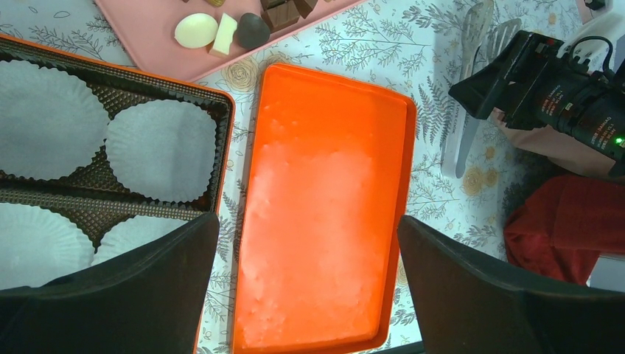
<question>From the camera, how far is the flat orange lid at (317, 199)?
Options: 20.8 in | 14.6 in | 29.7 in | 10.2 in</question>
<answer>14.6 in</answer>
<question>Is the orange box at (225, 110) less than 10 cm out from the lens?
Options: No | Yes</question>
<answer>No</answer>
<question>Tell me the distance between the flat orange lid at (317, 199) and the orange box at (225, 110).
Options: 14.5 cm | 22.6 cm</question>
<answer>14.5 cm</answer>
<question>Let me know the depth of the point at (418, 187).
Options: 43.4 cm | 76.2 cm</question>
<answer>43.4 cm</answer>
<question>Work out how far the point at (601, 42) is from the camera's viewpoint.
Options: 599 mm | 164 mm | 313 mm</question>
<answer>313 mm</answer>
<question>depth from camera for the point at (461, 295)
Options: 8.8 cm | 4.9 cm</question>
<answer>8.8 cm</answer>
